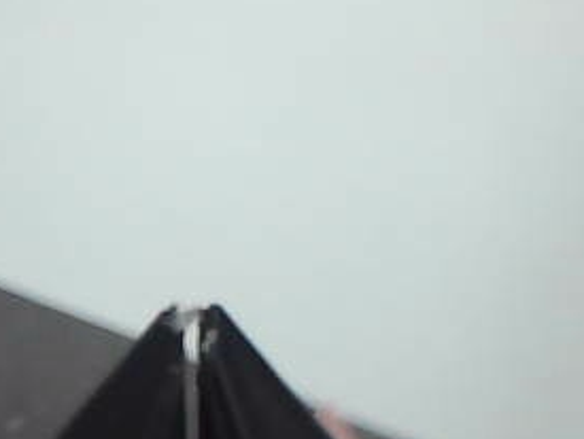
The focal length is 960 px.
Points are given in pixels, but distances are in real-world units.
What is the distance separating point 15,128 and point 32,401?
0.217m

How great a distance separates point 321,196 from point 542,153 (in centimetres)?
17.7

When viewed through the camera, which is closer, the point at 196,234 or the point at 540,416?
the point at 196,234

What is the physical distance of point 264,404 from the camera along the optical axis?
0.097 m

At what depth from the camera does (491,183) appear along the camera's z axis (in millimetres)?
785

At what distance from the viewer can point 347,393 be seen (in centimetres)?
81.6

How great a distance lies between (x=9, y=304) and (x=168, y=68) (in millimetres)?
223

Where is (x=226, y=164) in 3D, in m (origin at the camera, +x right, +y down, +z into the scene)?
(-0.051, -0.043, 0.751)

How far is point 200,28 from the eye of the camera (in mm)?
720

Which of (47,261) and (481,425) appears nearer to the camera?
(47,261)

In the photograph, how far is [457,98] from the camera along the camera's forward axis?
763mm

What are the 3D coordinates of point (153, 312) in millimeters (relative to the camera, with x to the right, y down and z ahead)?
(-110, 74, 774)

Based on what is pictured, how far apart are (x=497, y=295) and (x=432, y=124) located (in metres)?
0.153

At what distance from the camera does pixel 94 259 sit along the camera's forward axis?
0.756m

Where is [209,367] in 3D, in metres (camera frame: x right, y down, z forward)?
(-0.009, 0.016, 0.107)

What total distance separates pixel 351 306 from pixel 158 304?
0.509 ft

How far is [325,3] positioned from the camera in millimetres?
728

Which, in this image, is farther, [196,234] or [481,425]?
[481,425]

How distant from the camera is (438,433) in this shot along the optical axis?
837 mm

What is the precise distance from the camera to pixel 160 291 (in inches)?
30.32

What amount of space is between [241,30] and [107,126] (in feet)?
0.416
